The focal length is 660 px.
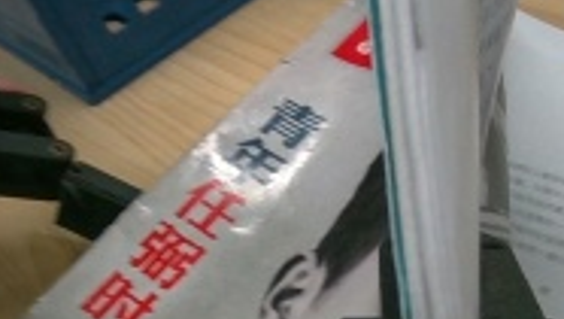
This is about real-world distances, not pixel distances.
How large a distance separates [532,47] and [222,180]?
0.133 m

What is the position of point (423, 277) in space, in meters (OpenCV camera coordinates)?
(0.014, 0.011, 0.063)

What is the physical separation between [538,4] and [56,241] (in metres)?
0.217

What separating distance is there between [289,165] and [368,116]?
0.032 meters

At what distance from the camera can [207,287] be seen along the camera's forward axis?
7.80 inches

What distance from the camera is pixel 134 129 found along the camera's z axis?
0.306 metres

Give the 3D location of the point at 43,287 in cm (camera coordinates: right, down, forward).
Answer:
(-8.3, 4.6, 24.6)

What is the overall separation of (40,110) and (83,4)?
0.088 m

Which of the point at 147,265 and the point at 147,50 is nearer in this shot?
the point at 147,265

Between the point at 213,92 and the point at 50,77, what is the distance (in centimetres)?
10.7

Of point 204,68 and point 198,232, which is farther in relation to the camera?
point 204,68

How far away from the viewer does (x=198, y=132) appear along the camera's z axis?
0.942 feet

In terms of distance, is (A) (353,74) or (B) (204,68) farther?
(B) (204,68)

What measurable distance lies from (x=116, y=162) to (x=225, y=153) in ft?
0.265

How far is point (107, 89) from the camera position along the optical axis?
0.333m

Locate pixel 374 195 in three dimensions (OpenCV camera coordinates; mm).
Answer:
(29, 11, 206)

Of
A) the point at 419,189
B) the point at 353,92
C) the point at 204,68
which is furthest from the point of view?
the point at 204,68

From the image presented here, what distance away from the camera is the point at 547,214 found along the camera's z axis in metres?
0.191

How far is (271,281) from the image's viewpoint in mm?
196

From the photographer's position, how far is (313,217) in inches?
8.10

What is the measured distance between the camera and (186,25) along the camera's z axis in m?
0.348

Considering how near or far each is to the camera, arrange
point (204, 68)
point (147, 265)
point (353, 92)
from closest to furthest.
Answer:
1. point (147, 265)
2. point (353, 92)
3. point (204, 68)

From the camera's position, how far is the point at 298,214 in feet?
0.679
